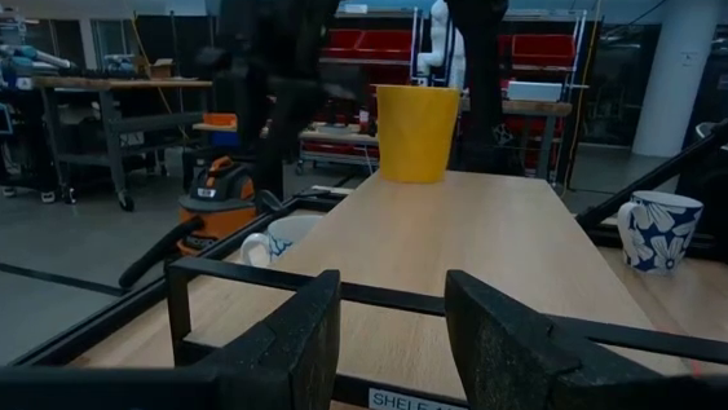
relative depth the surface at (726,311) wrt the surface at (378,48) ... -3.86 meters.
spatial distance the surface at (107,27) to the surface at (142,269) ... 3.36 meters.
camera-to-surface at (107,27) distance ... 4.37 meters.
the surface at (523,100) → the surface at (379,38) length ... 2.31 meters.
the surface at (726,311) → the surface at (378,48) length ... 4.24 meters.
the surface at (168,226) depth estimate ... 3.24 meters.
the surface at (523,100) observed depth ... 2.45 meters.
